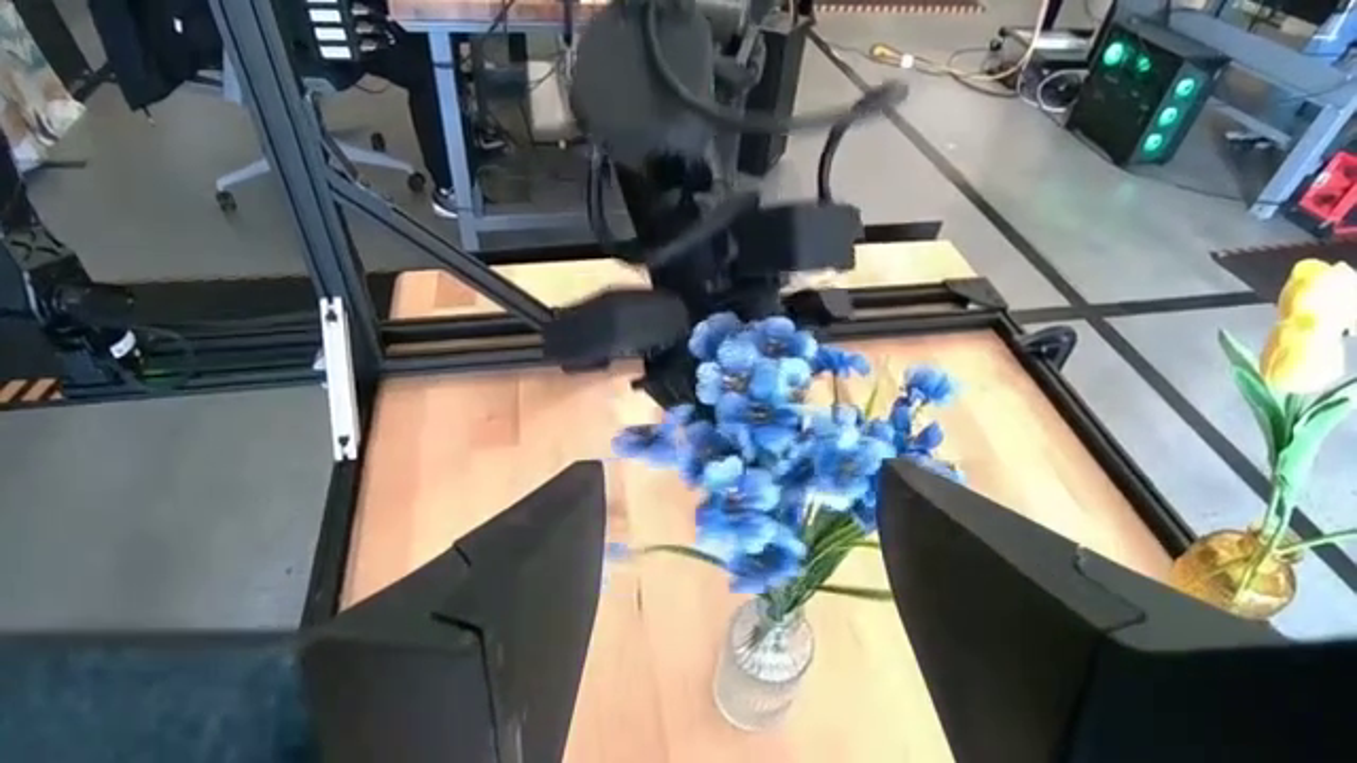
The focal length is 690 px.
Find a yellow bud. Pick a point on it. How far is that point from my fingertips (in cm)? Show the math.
Where the fingertips would meet: pixel (742, 496), depth ≈ 10.9 cm
Yellow bud: pixel (1302, 350), depth ≈ 38.0 cm
Forward = object depth − fingertip depth = 38.0 − 10.9 = 27.1 cm
Right of the fingertips ≈ 33.9 cm
Down from the fingertips ≈ -3.4 cm
Total distance = √(forward² + right² + down²) = √(27.1² + 33.9² + (-3.4)²) = 43.5 cm
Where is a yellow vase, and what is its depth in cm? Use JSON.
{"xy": [1209, 571], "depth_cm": 51.9}
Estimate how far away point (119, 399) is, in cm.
68.2
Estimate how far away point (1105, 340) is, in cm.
223.9
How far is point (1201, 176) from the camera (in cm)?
311.4
